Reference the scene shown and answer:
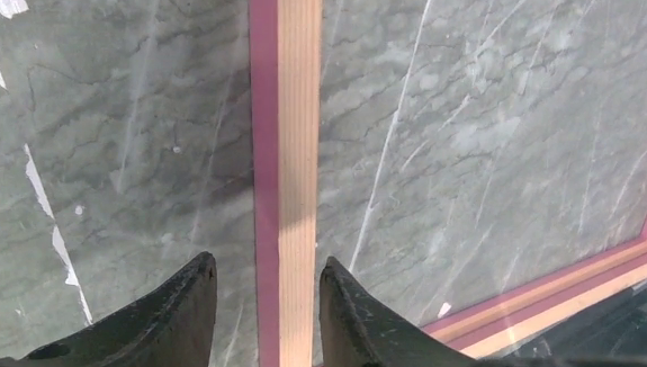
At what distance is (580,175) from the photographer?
30.1 centimetres

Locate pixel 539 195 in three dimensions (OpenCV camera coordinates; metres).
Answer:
(0.123, 0.007, 0.285)

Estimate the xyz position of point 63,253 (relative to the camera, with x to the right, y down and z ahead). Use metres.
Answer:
(-0.084, 0.023, 0.150)

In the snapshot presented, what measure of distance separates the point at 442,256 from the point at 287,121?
0.443ft

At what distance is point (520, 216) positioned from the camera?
0.283 m

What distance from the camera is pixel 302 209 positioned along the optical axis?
176 millimetres

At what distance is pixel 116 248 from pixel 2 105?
0.057 meters

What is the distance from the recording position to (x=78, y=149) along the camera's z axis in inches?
5.59

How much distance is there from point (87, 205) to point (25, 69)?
44 mm

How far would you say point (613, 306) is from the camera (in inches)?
15.61

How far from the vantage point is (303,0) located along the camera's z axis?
14.9 cm

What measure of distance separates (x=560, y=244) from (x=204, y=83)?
262 mm

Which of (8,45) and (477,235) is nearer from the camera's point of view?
(8,45)

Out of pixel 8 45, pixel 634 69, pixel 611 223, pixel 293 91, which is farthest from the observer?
pixel 611 223

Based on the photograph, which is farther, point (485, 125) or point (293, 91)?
point (485, 125)

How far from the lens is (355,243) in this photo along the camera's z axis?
0.719ft

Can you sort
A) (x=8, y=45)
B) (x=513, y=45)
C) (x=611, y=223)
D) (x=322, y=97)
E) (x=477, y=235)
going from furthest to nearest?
(x=611, y=223)
(x=477, y=235)
(x=513, y=45)
(x=322, y=97)
(x=8, y=45)

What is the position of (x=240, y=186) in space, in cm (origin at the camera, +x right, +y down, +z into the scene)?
(-3.1, 0.1, 17.7)

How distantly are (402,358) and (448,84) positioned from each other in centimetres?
16.3

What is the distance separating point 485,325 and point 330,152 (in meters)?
0.169

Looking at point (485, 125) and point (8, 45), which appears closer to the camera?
point (8, 45)

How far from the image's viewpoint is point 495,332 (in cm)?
29.7

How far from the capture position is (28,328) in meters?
0.151
